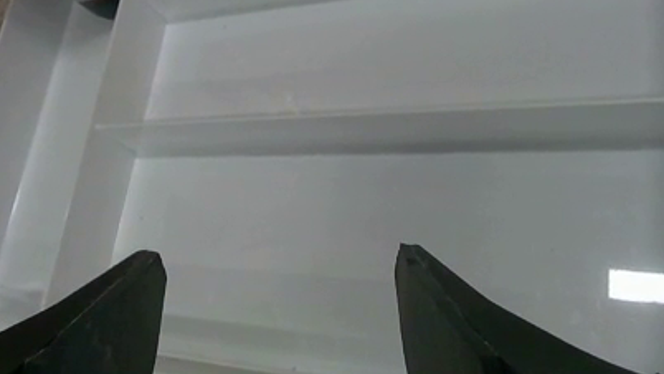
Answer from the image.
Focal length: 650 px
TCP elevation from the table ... 12 cm.
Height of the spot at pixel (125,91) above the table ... 2 cm.
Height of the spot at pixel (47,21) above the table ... 2 cm.
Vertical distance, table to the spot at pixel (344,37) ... 0 cm.
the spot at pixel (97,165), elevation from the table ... 3 cm.
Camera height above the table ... 25 cm.
